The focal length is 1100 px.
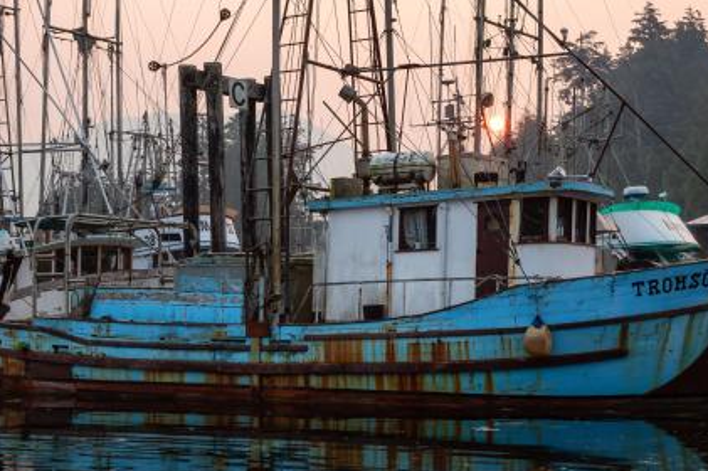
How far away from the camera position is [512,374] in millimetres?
17369

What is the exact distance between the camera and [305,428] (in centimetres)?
1644

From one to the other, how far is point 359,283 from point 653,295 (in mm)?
5049

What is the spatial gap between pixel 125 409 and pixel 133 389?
3.53 feet

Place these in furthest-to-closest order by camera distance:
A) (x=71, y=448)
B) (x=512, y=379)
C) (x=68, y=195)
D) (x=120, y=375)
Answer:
(x=68, y=195) → (x=120, y=375) → (x=512, y=379) → (x=71, y=448)

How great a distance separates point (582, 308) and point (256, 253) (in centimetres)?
598

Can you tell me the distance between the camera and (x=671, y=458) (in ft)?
42.6

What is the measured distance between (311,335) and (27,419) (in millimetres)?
5025

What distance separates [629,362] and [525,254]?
95.3 inches

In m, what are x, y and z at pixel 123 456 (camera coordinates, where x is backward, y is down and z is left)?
(-13.57, 2.73, 2.85)

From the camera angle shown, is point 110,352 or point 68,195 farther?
point 68,195

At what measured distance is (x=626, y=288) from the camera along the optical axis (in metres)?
16.8

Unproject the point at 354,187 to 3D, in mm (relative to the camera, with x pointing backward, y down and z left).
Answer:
(-20296, -878, 0)

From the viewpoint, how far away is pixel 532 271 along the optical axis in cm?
1791

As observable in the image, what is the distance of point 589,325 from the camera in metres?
16.9

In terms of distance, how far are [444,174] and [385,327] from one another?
10.6 feet

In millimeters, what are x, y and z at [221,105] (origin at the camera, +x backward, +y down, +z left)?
(-23565, -2772, 2828)

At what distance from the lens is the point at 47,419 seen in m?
18.5

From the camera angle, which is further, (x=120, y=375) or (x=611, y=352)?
(x=120, y=375)

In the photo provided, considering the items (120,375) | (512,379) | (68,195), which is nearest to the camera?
(512,379)

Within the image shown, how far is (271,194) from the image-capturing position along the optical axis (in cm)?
1874

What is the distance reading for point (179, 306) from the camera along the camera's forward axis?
2069 centimetres

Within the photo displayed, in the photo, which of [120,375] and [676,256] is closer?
[120,375]
